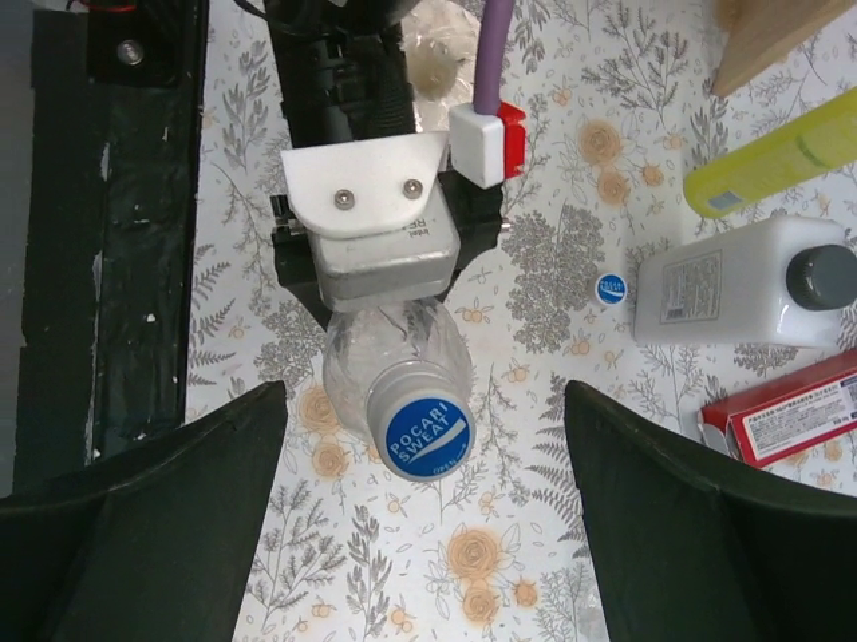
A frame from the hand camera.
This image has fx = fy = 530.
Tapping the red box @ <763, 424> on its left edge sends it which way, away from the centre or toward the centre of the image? away from the centre
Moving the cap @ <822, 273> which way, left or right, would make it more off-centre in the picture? right
